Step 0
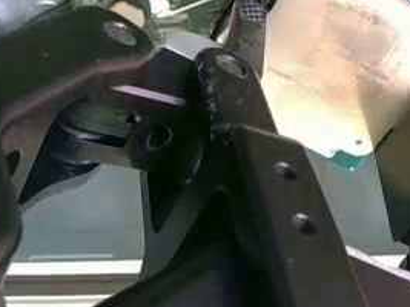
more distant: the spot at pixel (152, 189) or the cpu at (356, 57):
The cpu at (356, 57).
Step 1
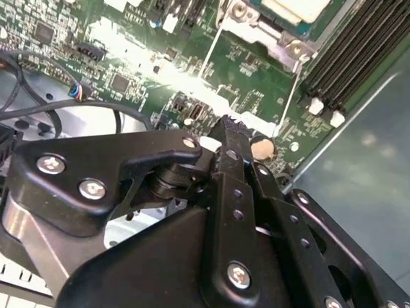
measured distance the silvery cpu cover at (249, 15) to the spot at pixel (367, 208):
14.0 cm.
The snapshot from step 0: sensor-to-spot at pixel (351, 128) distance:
15.1 cm.
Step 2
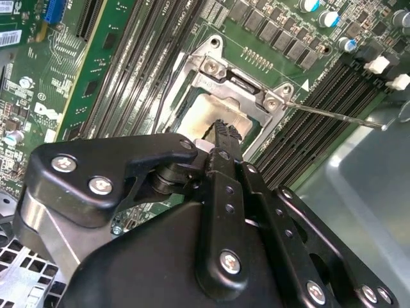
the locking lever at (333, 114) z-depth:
17.4 cm.
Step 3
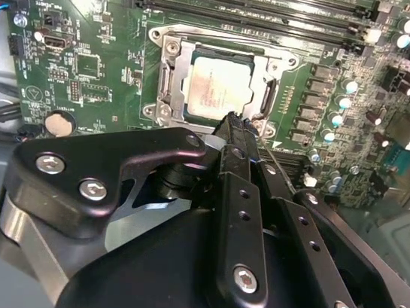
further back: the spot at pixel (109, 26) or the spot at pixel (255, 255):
The spot at pixel (109, 26).
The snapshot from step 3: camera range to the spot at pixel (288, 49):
19.8 cm.
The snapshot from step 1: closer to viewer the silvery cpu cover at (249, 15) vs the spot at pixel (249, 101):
The silvery cpu cover at (249, 15).
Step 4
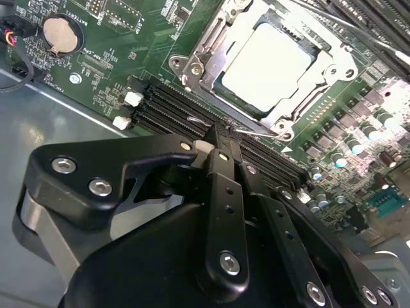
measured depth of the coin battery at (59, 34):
14.9 cm.
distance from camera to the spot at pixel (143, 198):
10.2 cm.
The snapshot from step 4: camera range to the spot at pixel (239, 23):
13.9 cm.
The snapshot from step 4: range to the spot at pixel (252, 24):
13.9 cm.
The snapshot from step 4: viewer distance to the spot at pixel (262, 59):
14.9 cm.
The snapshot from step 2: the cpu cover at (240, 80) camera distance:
16.1 cm.
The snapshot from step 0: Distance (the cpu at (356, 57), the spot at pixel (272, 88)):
2.2 cm.
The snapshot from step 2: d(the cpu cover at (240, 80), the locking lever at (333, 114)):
7.0 cm.
